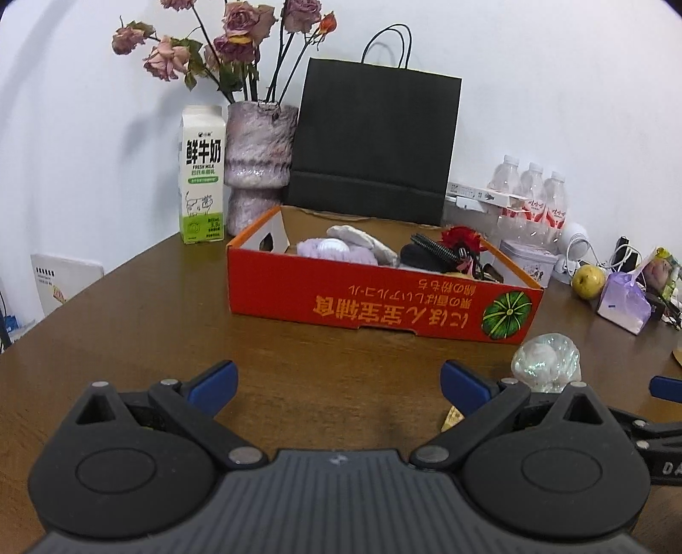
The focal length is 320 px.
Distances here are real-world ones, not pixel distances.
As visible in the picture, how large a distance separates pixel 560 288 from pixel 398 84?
487 mm

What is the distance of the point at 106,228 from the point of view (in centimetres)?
66.9

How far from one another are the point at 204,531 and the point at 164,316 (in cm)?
29.7

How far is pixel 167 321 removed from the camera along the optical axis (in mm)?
281

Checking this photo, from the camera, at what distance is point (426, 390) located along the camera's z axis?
0.240 m

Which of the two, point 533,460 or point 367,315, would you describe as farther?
point 367,315

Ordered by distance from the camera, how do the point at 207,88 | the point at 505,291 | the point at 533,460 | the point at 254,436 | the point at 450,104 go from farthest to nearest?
the point at 207,88, the point at 450,104, the point at 505,291, the point at 254,436, the point at 533,460

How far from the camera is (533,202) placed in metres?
0.534

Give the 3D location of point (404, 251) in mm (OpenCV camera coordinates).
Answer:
(76, -38, 364)

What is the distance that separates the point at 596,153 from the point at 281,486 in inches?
33.14

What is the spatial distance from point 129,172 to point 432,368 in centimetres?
76.3

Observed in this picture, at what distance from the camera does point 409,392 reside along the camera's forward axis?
9.31 inches

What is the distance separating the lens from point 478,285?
0.935ft

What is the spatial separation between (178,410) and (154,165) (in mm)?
720

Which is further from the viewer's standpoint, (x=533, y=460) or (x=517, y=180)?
(x=517, y=180)

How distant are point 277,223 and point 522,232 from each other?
1.544 feet

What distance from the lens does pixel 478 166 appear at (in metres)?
0.569

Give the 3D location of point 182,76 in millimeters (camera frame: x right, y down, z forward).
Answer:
(-342, -452, 522)

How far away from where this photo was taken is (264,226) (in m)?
0.393

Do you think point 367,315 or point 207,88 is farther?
point 207,88

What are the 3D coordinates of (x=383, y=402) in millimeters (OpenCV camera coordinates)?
(33, 88, 225)

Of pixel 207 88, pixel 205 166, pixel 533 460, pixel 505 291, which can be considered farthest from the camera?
pixel 207 88

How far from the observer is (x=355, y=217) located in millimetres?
490
